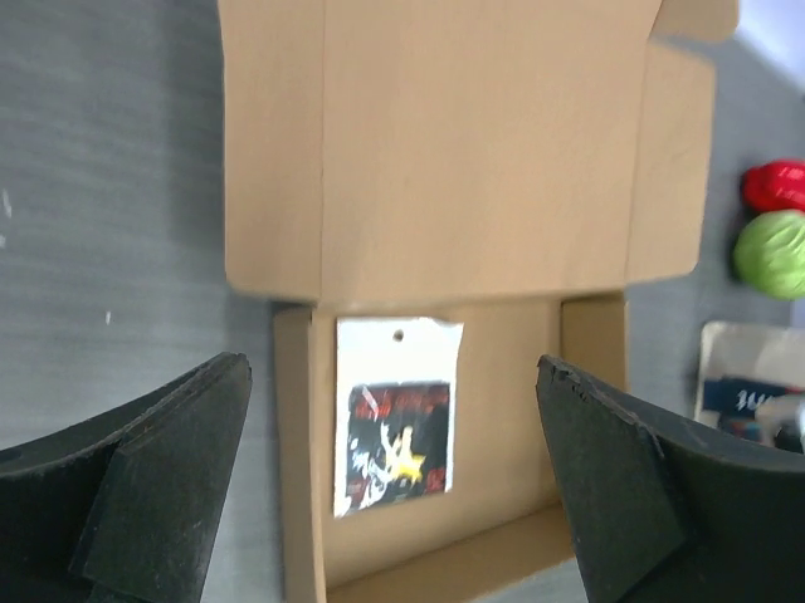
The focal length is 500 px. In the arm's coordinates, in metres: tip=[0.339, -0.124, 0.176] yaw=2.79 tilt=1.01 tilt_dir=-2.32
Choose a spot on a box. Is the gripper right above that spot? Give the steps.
Box: at (429, 151)
Where the gripper would land: (247, 340)
Offset right in the image ~ 0.074 m
Offset up in the image ~ 0.102 m
Image right, in the arm's axes = (cos(yaw), sin(yaw)) = (cos(2.79), sin(2.79)) = (-0.939, 0.344)
Image up, in the arm's axes = (-sin(yaw), cos(yaw)) = (-0.344, -0.939)
Move = offset right * image right + offset up * image up = 0.074 * (-0.939, 0.344) + 0.102 * (-0.344, -0.939) = (-0.105, -0.070) m
Target = tip + move = (0.339, -0.124) + (-0.105, -0.070) = (0.234, -0.194) m
Distance to move = sqrt((-0.105)**2 + (-0.070)**2) = 0.126 m
Lined up (within 0.02 m)? 0.126 >= 0.02, so no
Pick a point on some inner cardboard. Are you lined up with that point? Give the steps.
Inner cardboard: at (457, 545)
Where the gripper would land: (247, 340)
Offset right in the image ~ 0.156 m
Offset up in the image ~ -0.158 m
Image right, in the arm's axes = (cos(yaw), sin(yaw)) = (cos(2.79), sin(2.79)) = (-0.939, 0.344)
Image up, in the arm's axes = (-sin(yaw), cos(yaw)) = (-0.344, -0.939)
Move = offset right * image right + offset up * image up = 0.156 * (-0.939, 0.344) + (-0.158) * (-0.344, -0.939) = (-0.092, 0.202) m
Target = tip + move = (0.339, -0.124) + (-0.092, 0.202) = (0.247, 0.078) m
Distance to move = sqrt((-0.092)**2 + 0.202**2) = 0.222 m
Lined up (within 0.02 m)? 0.222 >= 0.02, so no
